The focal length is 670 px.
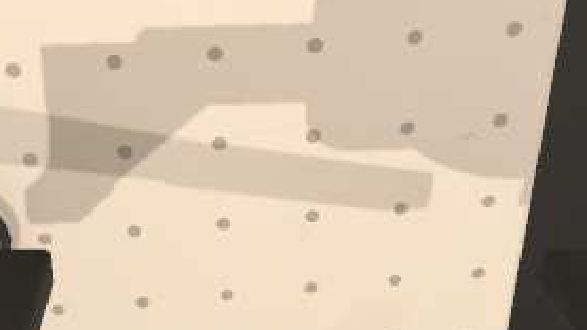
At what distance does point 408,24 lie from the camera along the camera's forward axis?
114 millimetres

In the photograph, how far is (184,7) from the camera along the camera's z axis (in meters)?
0.105

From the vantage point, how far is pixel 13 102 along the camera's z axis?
0.349ft

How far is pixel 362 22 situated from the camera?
112 mm

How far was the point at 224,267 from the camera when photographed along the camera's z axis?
0.428ft

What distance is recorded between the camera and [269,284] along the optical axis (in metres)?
0.134
